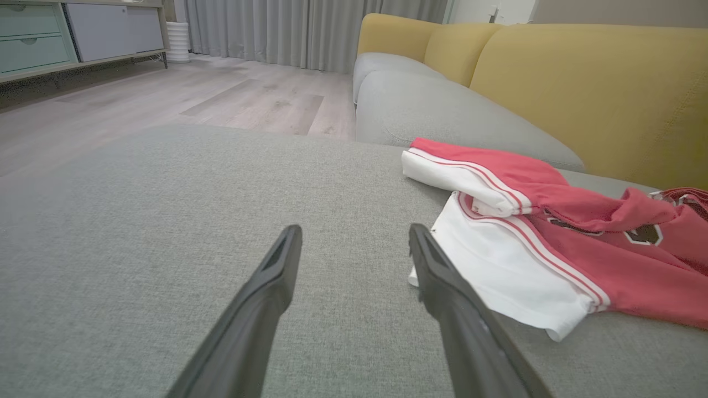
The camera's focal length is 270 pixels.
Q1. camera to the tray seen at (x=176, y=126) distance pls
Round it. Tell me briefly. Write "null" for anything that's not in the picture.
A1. null

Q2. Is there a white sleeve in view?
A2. Yes

